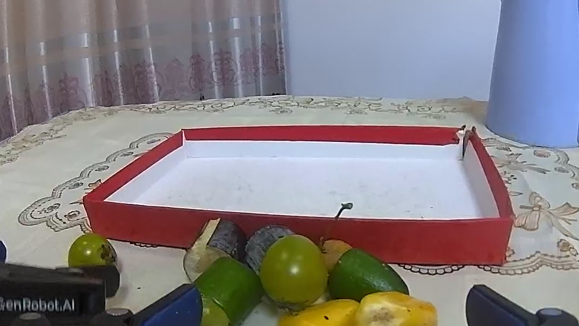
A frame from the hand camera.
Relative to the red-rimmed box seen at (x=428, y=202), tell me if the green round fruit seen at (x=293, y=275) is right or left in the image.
left
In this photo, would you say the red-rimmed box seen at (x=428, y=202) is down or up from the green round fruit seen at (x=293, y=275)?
up
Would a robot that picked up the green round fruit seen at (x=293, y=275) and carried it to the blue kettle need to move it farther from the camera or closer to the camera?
farther
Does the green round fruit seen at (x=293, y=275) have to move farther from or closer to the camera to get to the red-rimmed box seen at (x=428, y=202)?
farther
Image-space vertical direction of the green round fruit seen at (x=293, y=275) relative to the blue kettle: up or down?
down
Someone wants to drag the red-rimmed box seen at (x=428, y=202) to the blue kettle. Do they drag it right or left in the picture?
right
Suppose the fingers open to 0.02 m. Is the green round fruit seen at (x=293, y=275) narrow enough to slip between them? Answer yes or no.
No
